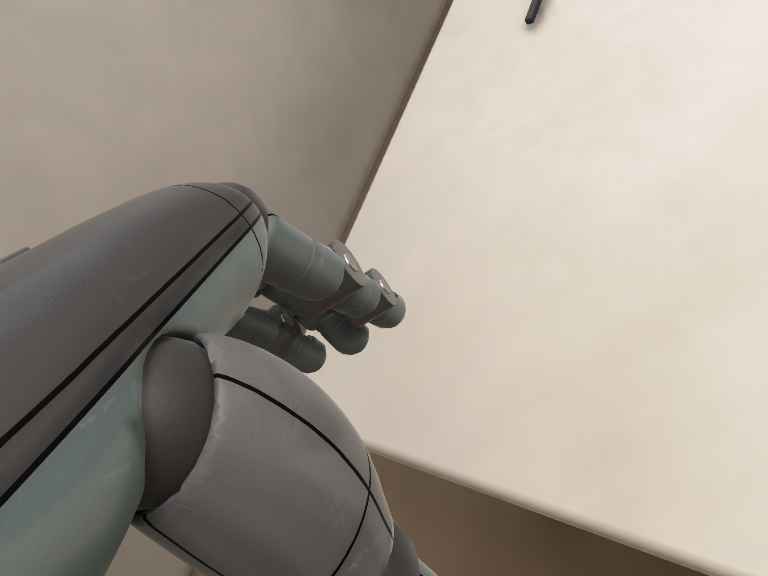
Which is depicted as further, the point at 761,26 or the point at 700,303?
the point at 761,26

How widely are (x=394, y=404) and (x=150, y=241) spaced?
68.4 cm

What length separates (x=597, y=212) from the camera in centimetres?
72.3

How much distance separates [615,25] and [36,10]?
1338mm

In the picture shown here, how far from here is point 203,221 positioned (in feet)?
0.374

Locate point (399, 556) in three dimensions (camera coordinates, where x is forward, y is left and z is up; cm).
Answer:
(11.3, -0.3, -5.2)

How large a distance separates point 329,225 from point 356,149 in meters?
0.327

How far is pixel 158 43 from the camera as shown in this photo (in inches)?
64.43

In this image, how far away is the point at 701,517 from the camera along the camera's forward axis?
1.674ft

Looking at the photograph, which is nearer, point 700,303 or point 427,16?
point 700,303

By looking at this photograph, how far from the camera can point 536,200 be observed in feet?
2.584

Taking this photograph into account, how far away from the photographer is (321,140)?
2.115 m

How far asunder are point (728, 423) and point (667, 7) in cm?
60.0

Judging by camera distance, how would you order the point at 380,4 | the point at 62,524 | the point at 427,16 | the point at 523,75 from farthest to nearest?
the point at 427,16 > the point at 380,4 > the point at 523,75 > the point at 62,524

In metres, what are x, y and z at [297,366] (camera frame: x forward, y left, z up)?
(0.243, 0.036, -0.033)

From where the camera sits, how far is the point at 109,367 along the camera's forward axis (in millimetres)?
75

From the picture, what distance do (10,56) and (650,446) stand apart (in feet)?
5.150

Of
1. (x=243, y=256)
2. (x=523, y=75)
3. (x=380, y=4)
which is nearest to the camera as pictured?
(x=243, y=256)

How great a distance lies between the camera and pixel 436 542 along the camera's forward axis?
1425mm

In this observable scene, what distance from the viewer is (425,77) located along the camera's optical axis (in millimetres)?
1080

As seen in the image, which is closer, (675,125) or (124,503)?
(124,503)

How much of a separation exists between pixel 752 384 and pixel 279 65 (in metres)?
1.784

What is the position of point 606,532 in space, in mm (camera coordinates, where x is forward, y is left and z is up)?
(552, -212, -233)
